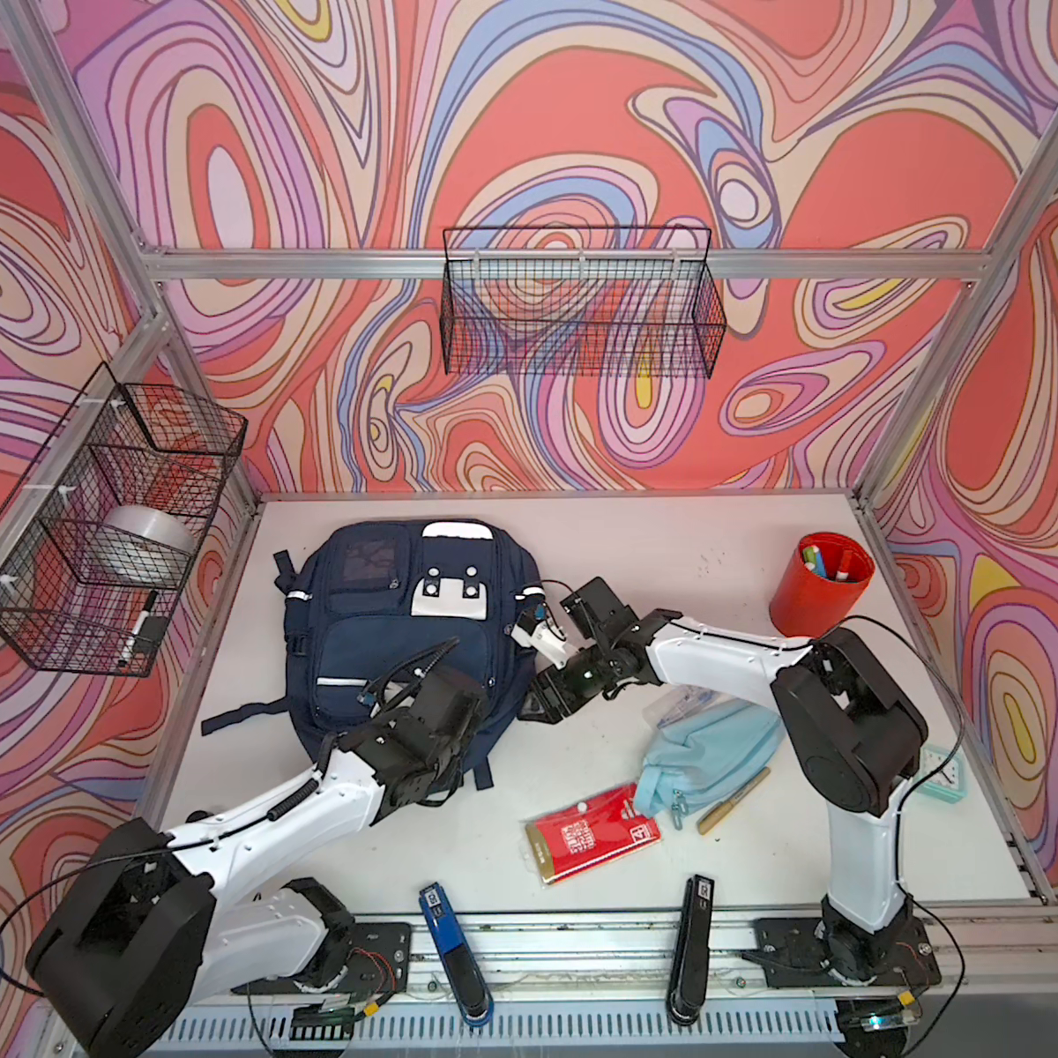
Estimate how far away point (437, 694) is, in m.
0.656
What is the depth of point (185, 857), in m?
0.441
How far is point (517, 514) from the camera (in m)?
1.275
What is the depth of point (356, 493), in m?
1.271
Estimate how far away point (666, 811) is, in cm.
84.9
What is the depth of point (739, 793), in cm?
86.9
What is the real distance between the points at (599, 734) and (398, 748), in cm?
37.3
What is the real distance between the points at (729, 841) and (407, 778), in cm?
47.1
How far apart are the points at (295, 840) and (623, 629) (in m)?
0.425
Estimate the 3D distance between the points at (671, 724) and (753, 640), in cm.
35.6
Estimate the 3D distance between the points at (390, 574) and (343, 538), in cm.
11.5
